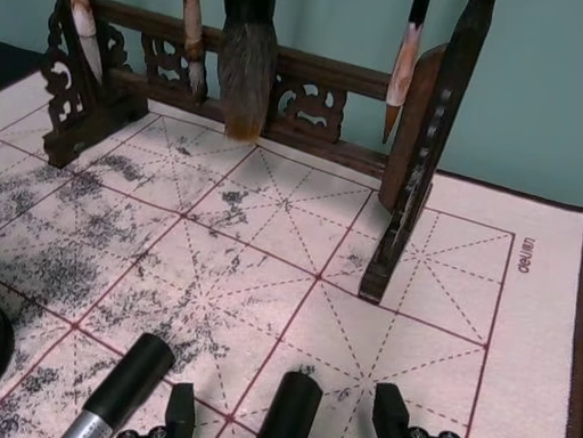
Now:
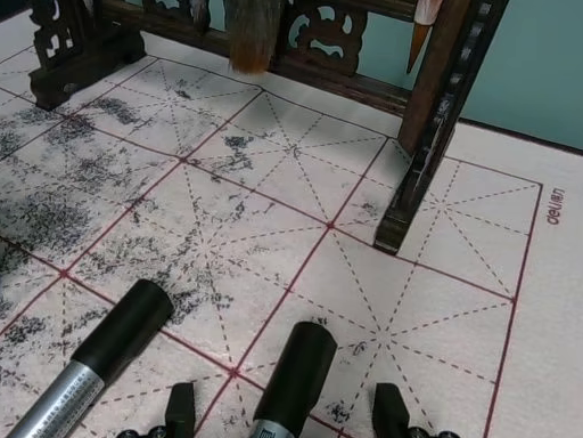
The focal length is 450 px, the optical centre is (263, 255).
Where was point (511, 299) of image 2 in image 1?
[484, 345]
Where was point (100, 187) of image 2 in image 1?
[108, 242]
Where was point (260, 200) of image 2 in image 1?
[254, 253]
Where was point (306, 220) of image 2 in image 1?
[296, 272]
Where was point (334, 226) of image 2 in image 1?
[321, 277]
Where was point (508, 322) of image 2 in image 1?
[480, 367]
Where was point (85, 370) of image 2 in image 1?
[96, 419]
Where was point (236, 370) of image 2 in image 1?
[231, 416]
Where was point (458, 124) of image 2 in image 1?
[436, 178]
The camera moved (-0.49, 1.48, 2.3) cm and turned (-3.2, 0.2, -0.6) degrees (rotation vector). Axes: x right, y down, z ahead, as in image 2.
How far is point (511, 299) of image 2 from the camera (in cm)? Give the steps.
In image 1: (484, 345)
Lens distortion: small
Corrected for the turn = (484, 345) rotated by (3.2, -0.2, 0.6) degrees = (479, 321)
Parallax in x = 479 - 511 = -32 px
Pixels from centre = 479 - 263 = 216 px
Depth = (focal length × move right - pixels from centre × move ahead) / parallax = (450 × (-0.49) - 216 × 2.3) / (-32) = (-220.5 - 496.8) / (-32) = -717.3 / (-32) = 22.4 cm
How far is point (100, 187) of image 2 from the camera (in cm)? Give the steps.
In image 1: (108, 242)
Lens distortion: small
Corrected for the turn = (108, 242) rotated by (3.2, -0.2, 0.6) degrees = (106, 215)
Parallax in y = 215 - 187 = 28 px
Pixels from centre = 215 - 255 = -40 px
Depth = (focal length × move down - pixels from centre × move ahead) / parallax = (450 × 1.48 - (-40) × 2.3) / 28 = (666 - (-92)) / 28 = 758 / 28 = 27.1 cm
